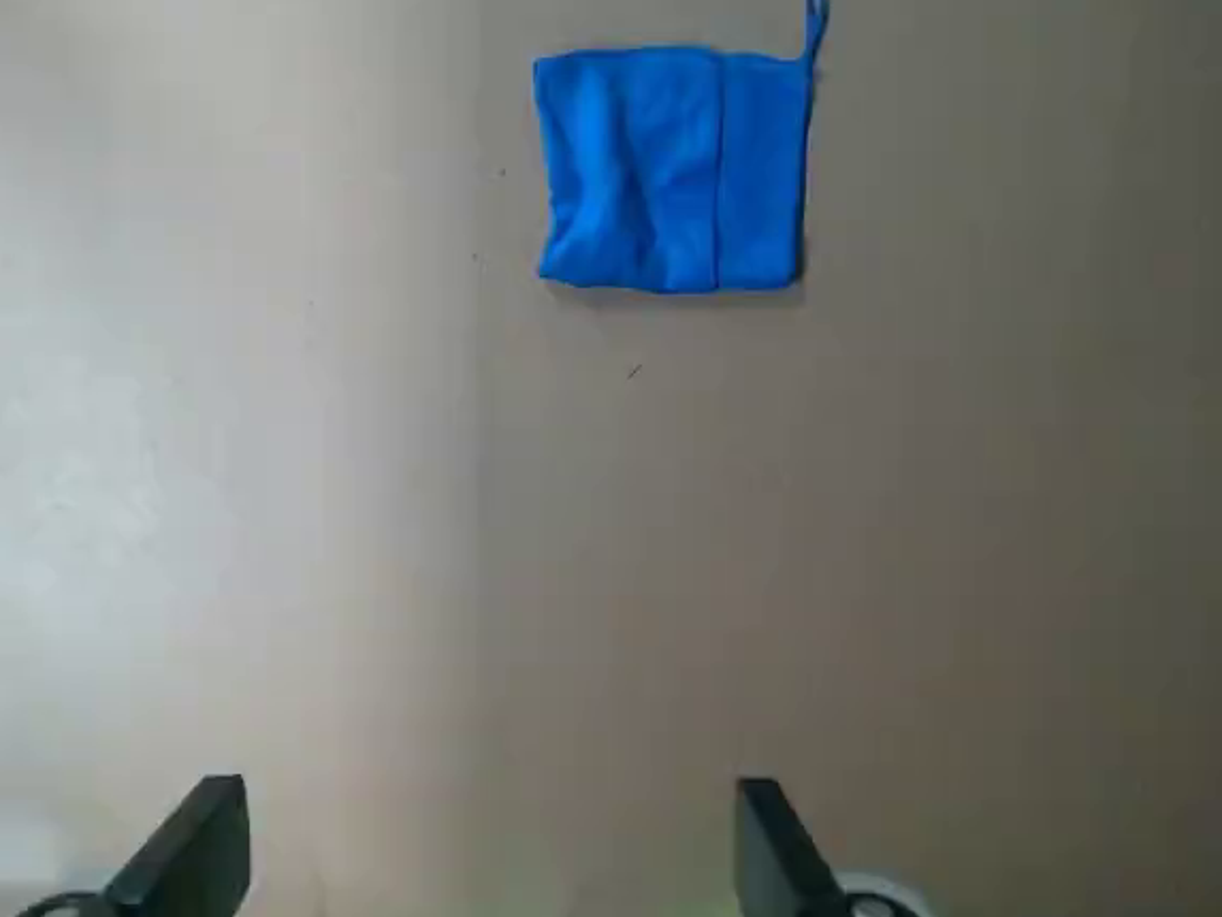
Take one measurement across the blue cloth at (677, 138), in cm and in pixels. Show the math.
Physical size ≈ 16.7 cm
Endpoints: (544, 143), (804, 134)
Size in pixels = √((804 - 544)² + (143 - 134)²) = 260 px
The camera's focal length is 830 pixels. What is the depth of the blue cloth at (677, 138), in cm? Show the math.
Distance = focal length × physical size / size in pixels = 830 × 16.7 / 260 = 53.3 cm
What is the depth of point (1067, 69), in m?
0.516
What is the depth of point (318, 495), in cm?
59.6
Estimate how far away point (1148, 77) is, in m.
0.516
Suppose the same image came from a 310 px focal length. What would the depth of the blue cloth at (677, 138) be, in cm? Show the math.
Distance = focal length × physical size / size in pixels = 310 × 16.7 / 260 = 19.9 cm
